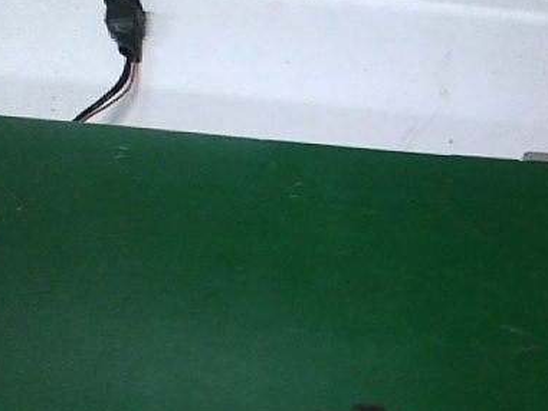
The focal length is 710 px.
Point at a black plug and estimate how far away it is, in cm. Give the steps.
Location: (124, 17)
Edges: (109, 30), (144, 28)
Size in the image = √((144 - 109)² + (30 - 28)²) = 35 px
Physical size ≈ 2.0 cm
Depth = focal length × physical size / size in the image = 710 × 2.0 / 35 = 40.6 cm
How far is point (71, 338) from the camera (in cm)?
28.4
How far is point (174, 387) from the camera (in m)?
0.276
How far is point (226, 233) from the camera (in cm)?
30.1
